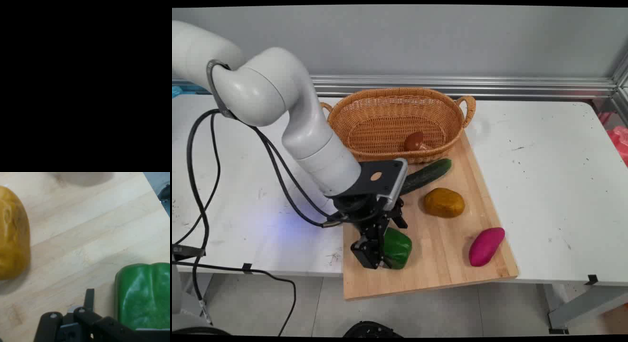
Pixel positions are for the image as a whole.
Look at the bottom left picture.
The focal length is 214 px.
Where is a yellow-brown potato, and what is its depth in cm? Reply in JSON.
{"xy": [8, 232], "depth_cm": 19.5}
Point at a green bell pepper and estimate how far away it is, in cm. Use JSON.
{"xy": [153, 296], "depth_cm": 16.9}
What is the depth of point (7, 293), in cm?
22.7
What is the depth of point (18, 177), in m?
0.256
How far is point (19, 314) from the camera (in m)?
0.223
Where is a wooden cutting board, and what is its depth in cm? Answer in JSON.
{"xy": [88, 232], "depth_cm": 24.3}
